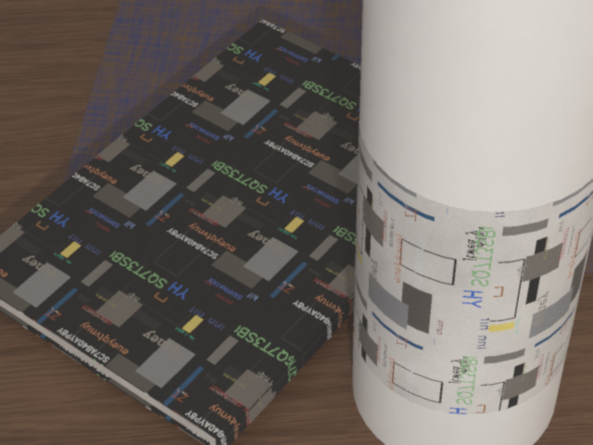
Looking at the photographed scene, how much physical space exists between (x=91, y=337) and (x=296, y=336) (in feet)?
0.29

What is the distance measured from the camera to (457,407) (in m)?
0.53

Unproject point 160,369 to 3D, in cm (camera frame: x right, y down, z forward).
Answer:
(-5.8, 6.3, 58.0)

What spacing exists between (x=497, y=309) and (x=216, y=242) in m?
0.18

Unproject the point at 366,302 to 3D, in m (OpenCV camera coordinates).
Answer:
(0.027, 0.031, 0.521)

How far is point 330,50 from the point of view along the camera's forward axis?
2.425 ft

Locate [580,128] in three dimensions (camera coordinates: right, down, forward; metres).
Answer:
(0.089, -0.030, 0.427)

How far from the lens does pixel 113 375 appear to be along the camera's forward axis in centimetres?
58.7

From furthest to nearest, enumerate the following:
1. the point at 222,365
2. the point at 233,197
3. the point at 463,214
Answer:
the point at 233,197, the point at 222,365, the point at 463,214

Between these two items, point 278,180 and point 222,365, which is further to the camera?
point 278,180

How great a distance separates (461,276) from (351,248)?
158 millimetres

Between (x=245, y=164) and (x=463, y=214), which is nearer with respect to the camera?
(x=463, y=214)

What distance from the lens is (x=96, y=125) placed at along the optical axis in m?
0.70

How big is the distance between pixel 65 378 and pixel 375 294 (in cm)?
16.1

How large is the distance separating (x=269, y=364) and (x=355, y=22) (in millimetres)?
249

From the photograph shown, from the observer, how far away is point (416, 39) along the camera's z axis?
406 millimetres

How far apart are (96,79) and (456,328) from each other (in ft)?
1.01

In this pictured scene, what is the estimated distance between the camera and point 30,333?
0.61 meters

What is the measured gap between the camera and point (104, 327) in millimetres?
595

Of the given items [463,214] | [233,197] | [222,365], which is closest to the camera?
[463,214]

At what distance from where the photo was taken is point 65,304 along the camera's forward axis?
1.984 feet

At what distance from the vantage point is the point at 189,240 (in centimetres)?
63.0
